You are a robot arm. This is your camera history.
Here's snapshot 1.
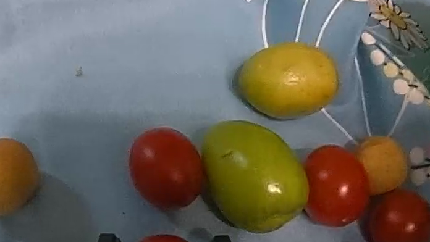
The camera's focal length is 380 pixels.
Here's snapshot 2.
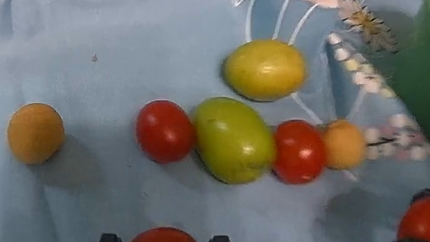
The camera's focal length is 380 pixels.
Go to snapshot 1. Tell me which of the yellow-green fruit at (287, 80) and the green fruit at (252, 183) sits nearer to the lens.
The green fruit

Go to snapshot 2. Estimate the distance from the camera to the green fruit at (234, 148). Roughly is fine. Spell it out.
Sixteen centimetres

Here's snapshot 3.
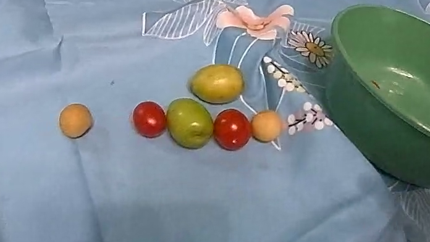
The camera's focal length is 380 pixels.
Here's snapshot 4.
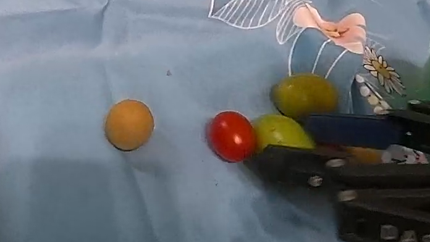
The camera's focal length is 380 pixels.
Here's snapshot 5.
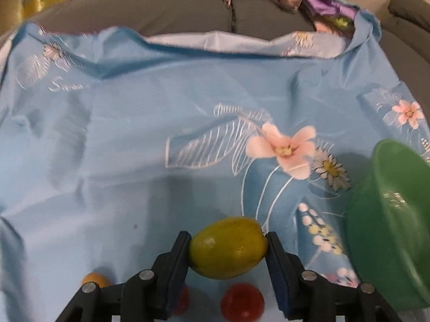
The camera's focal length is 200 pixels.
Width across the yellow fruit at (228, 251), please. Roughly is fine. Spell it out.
Four centimetres

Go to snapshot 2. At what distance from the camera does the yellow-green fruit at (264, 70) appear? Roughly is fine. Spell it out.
Nineteen centimetres

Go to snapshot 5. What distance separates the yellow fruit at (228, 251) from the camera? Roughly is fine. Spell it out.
Ten centimetres

